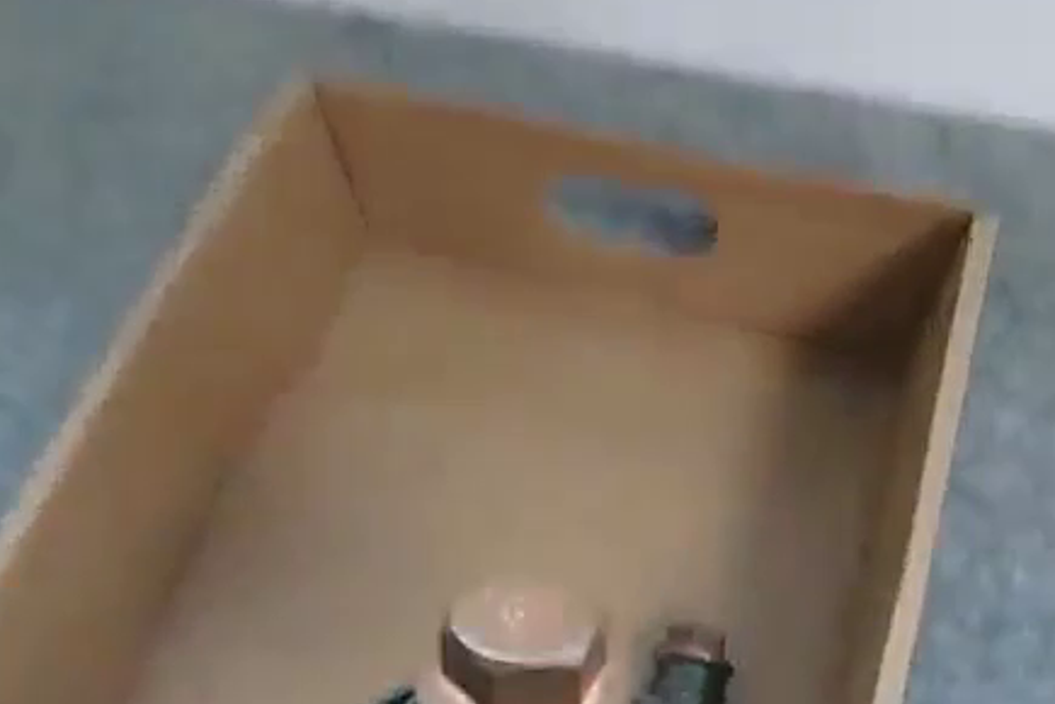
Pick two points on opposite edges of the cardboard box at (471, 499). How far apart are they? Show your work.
True span ≈ 20.1 cm
Edges: (68, 419), (922, 589)
Span in pixels = √((922 - 68)² + (589 - 419)²) = 871 px
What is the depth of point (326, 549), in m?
0.309
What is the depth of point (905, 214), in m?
0.284
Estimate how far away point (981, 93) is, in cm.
37.2
